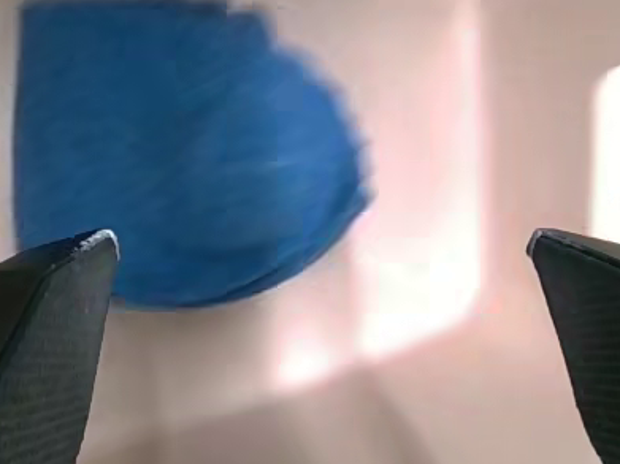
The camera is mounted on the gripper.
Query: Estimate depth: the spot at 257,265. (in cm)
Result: 17.2
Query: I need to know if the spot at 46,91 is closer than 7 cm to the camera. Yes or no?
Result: No
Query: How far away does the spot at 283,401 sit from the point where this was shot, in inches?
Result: 8.7
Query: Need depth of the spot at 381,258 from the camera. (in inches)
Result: 9.4
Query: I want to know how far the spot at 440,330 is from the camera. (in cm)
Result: 25.5
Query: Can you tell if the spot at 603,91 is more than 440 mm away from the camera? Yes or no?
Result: No
